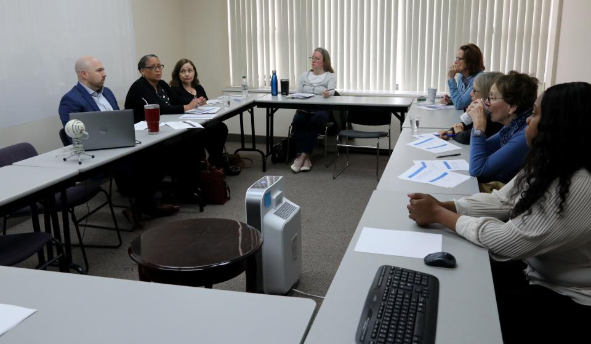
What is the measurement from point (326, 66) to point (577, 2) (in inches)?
103

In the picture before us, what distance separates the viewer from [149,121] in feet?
12.8

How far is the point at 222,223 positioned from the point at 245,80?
362 cm

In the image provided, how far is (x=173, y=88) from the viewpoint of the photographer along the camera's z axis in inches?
206

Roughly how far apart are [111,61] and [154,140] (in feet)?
6.71

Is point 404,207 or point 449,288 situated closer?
point 449,288

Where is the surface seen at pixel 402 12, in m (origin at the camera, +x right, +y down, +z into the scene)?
(1.26, -1.88, 6.17)

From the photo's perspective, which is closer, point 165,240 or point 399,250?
point 399,250

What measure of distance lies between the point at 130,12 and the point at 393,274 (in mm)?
5037

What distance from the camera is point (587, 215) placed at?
5.19 ft

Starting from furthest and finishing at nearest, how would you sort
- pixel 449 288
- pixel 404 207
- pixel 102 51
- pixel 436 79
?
pixel 436 79 > pixel 102 51 > pixel 404 207 > pixel 449 288

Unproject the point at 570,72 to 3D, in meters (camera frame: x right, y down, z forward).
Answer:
(2.61, -0.95, 4.96)

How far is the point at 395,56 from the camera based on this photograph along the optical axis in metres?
6.32

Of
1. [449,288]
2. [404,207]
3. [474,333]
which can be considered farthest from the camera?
[404,207]

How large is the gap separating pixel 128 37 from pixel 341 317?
5.01m

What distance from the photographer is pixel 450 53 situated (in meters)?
6.09

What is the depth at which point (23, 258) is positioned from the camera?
2.50m

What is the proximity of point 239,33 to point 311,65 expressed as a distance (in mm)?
1195

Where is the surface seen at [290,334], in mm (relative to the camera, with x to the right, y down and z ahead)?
(-11, 391, 1258)

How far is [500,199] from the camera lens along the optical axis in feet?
6.91

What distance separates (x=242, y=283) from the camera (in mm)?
3131

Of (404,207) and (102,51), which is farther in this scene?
(102,51)

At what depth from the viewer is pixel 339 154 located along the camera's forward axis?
6.45 metres
